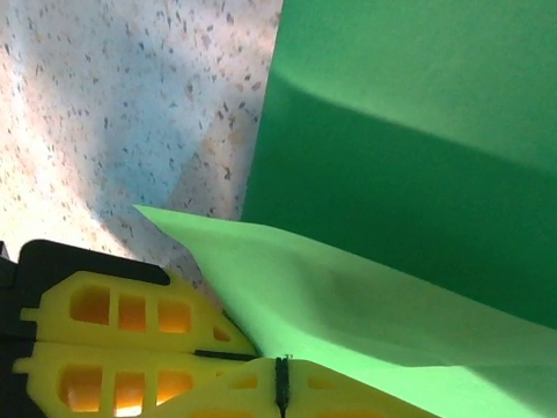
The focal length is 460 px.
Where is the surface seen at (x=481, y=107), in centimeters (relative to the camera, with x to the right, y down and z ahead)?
(3.5, -1.8, 7.9)

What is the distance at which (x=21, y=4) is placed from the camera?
6.75 inches

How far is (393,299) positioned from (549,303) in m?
0.031

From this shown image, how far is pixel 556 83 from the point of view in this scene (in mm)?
71

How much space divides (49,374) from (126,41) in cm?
9.5

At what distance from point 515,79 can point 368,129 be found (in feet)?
0.094

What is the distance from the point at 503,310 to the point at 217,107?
0.083m

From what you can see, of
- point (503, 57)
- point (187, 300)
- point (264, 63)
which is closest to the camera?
point (503, 57)

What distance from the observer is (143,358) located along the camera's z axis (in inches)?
4.43

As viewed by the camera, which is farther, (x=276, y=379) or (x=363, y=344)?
(x=363, y=344)

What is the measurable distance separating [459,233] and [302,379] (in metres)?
0.041

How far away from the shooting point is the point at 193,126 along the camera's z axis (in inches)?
5.05

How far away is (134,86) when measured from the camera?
0.462 feet

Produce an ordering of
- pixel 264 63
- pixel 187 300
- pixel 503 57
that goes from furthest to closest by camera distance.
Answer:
1. pixel 187 300
2. pixel 264 63
3. pixel 503 57

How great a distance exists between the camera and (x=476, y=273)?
8.8 cm

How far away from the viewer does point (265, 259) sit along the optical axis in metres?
0.124

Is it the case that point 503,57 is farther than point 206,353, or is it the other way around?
point 206,353

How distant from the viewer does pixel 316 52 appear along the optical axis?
9.7cm

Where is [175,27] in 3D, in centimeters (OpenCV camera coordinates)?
(-2.8, -4.9, 12.2)

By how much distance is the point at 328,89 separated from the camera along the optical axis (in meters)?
0.098

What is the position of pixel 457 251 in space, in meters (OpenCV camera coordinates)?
(0.035, 0.008, 0.089)

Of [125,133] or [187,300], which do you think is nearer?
[187,300]

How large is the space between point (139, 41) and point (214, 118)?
3.6cm
